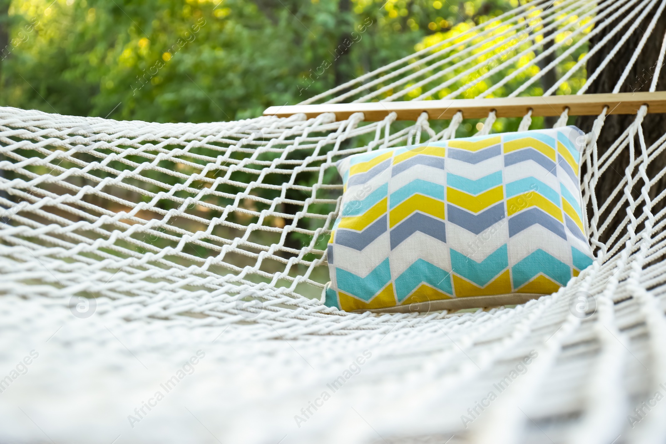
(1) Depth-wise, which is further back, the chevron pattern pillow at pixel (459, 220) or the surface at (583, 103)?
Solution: surface at (583, 103)
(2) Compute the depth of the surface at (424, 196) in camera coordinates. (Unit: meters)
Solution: 1.174
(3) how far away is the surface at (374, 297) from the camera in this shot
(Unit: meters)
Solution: 1.161
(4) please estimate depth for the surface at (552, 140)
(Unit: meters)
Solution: 1.218
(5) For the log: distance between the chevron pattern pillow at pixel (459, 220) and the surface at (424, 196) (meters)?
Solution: 0.075
